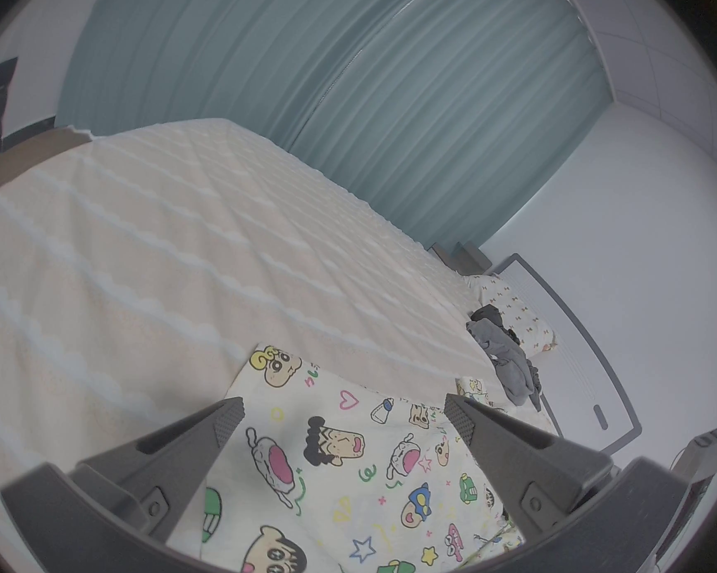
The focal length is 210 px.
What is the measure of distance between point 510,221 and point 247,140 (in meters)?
1.98

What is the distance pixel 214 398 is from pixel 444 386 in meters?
0.36

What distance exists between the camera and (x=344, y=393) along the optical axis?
20.7cm

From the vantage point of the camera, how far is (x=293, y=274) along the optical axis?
29.8 centimetres

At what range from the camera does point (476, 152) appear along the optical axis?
3.911 feet

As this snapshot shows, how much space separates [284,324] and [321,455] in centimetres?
13.7

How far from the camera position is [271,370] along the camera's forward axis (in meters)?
0.17

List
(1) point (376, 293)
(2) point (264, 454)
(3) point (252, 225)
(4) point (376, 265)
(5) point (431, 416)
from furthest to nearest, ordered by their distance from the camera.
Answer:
1. (4) point (376, 265)
2. (1) point (376, 293)
3. (3) point (252, 225)
4. (5) point (431, 416)
5. (2) point (264, 454)

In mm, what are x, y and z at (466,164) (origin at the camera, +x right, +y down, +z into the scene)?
(727, -813, 1249)

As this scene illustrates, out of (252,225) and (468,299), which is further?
(468,299)

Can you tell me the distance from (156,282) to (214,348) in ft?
0.29

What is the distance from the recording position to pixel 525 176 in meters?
1.35

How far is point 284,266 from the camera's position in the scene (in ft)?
0.97

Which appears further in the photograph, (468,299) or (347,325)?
(468,299)

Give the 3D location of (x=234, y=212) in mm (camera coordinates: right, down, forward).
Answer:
(-195, -119, 300)

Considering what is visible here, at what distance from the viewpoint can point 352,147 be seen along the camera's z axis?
1.07m

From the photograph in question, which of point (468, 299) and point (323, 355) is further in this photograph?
point (468, 299)

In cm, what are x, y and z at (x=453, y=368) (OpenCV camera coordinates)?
(21.1, 17.8, 43.4)

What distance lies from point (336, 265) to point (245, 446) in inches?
12.79

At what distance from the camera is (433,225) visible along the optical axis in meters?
1.58

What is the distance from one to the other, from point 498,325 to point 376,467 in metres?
0.81

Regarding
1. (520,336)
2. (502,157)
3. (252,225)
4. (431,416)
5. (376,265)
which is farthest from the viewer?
(502,157)

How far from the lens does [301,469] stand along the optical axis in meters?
0.13
